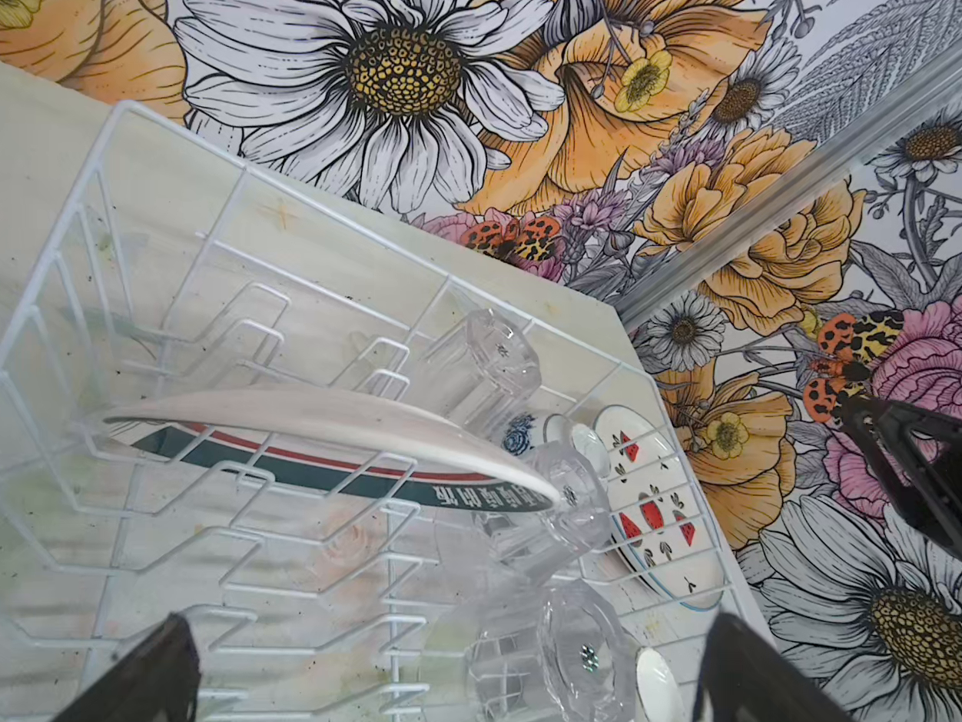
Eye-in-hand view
gap between jaw tips and the dish rack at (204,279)? In centimeters, please.
=> The dish rack is 33.8 centimetres away.
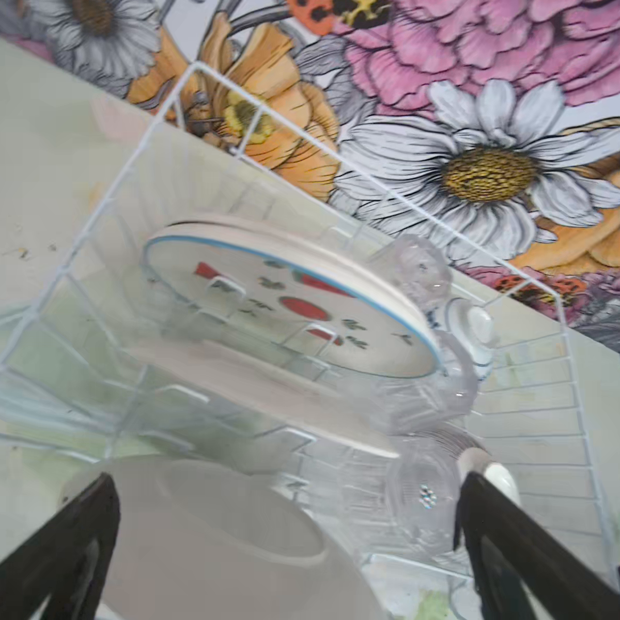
gap between jaw tips and the watermelon-print white plate at (284,291)? In centimeters, please.
=> The watermelon-print white plate at (284,291) is 13.7 centimetres away.
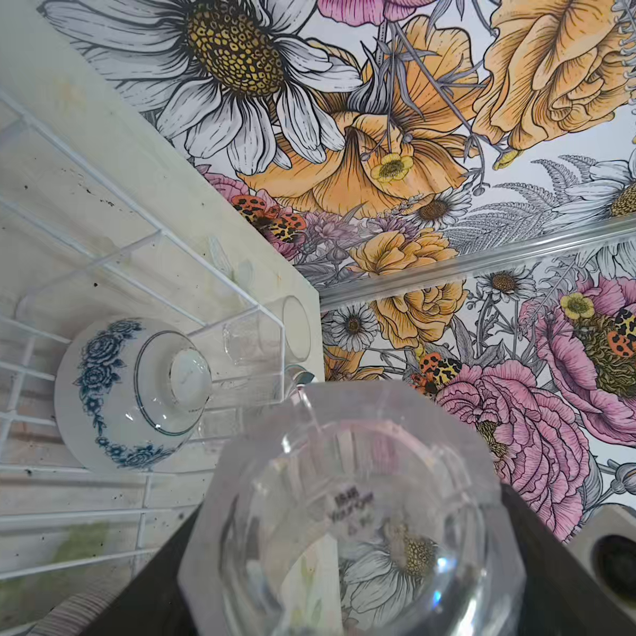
gap between jaw tips and the bowl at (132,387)? In centimeters, please.
=> The bowl is 21.2 centimetres away.
